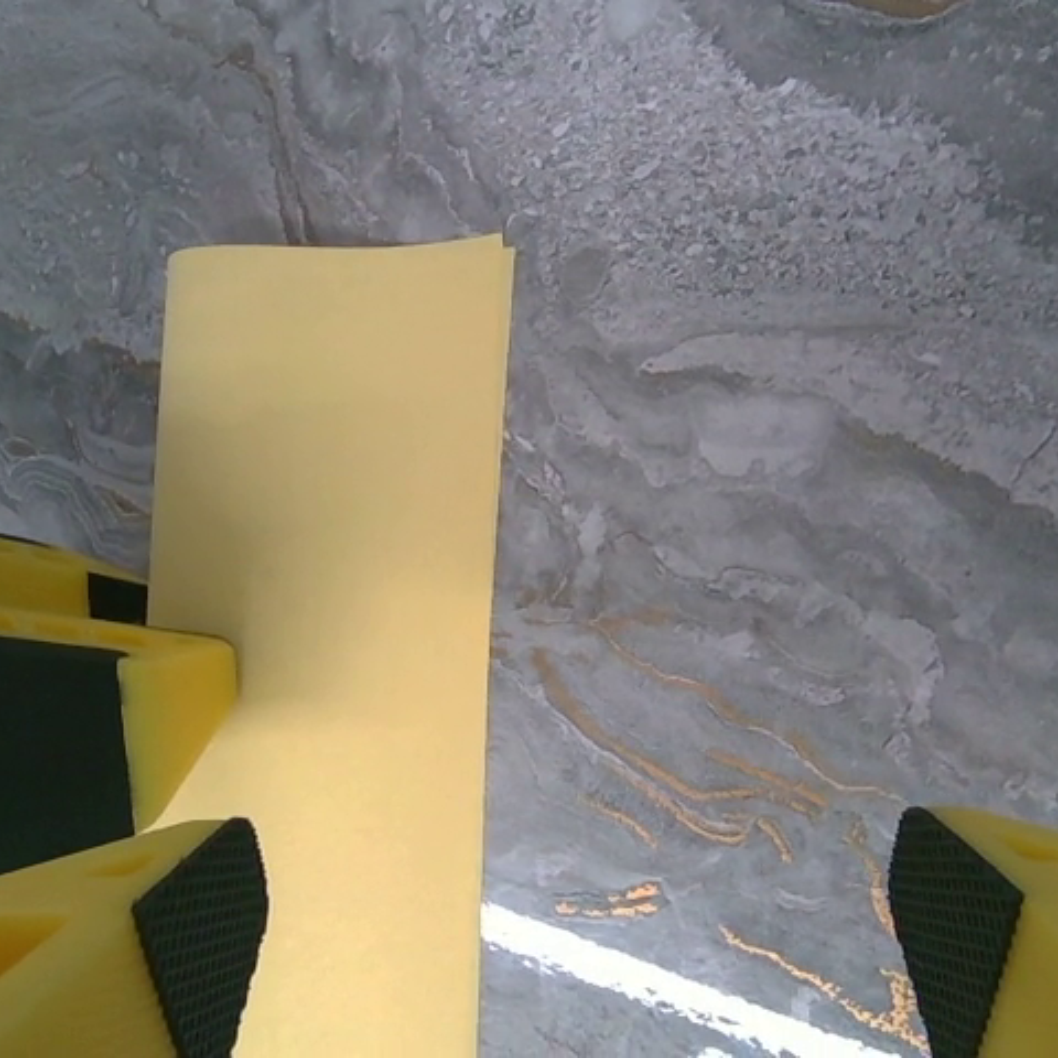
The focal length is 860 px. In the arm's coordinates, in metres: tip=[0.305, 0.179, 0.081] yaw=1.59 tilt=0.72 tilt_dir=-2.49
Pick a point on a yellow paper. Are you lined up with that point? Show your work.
Yellow paper: at (331, 406)
Going straight down, the gripper lands at: (753, 766)
Gap right in the picture ≈ -0.096 m
Gap up in the picture ≈ 0.078 m
Picture right, in the arm's axes = (cos(yaw), sin(yaw)) = (cos(1.59), sin(1.59)) = (-0.019, 1.000)
Picture up, in the arm's axes = (-sin(yaw), cos(yaw)) = (-1.000, -0.019)
Move = gap right × picture right + gap up × picture up = -0.096 × (-0.019, 1.000) + 0.078 × (-1.000, -0.019) = (-0.076, -0.097) m
New position = tip + move = (0.305, 0.179) + (-0.076, -0.097) = (0.229, 0.082) m
Distance to move = √((-0.076)² + (-0.097)²) = 0.123 m
Lined up (within 0.02 m)? 0.123 ≥ 0.02, so no
